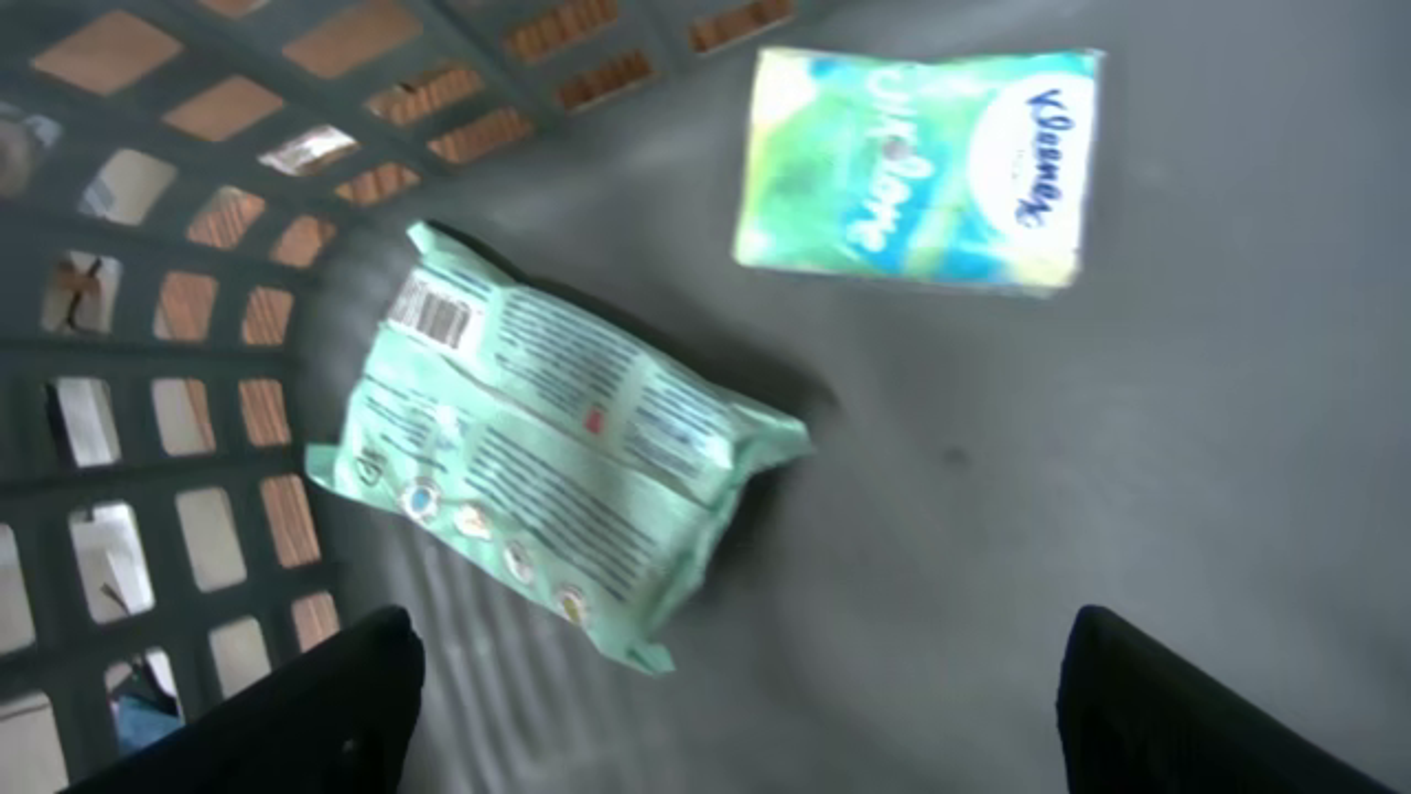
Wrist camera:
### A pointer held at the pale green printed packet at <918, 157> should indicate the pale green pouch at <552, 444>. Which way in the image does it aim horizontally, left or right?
left

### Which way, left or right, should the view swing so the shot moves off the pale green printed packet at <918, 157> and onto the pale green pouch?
left

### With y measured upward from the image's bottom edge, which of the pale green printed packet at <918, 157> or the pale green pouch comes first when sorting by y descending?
the pale green printed packet

